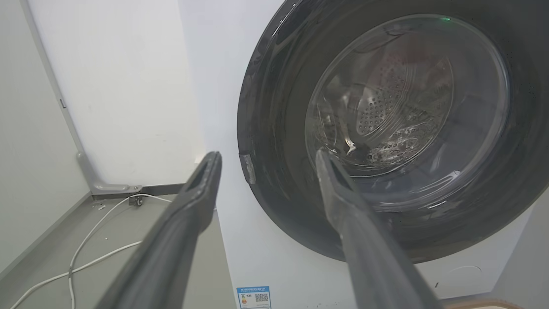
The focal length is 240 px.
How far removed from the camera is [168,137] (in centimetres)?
102.4

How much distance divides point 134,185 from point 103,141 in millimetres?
243

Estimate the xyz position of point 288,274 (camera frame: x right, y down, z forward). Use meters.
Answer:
(0.029, 0.251, 0.519)

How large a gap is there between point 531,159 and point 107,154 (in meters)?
1.321

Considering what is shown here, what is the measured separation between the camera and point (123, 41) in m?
0.817

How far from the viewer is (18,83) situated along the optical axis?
745 mm

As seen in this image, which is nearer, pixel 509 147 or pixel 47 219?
pixel 509 147

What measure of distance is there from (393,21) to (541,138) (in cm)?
28.8

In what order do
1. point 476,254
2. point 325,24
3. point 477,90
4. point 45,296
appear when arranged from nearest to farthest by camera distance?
1. point 325,24
2. point 477,90
3. point 476,254
4. point 45,296

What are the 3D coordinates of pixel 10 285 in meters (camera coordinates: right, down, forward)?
(-0.875, 0.436, 0.764)

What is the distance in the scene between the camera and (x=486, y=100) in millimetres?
355

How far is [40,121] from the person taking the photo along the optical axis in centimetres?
83.6

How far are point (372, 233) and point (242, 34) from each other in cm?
28.9

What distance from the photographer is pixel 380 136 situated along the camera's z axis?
0.422 m

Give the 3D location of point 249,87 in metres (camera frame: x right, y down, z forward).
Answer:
(-0.032, -0.085, 0.303)

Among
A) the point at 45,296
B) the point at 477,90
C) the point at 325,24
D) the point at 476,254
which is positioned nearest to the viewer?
the point at 325,24

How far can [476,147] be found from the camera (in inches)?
15.34

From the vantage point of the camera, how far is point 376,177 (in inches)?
17.99

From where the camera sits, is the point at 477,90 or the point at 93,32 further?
the point at 93,32

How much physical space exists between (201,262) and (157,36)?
77.4 centimetres

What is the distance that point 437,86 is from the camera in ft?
1.235

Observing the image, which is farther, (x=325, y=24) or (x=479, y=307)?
(x=479, y=307)

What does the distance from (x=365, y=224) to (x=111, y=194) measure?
1.328 m
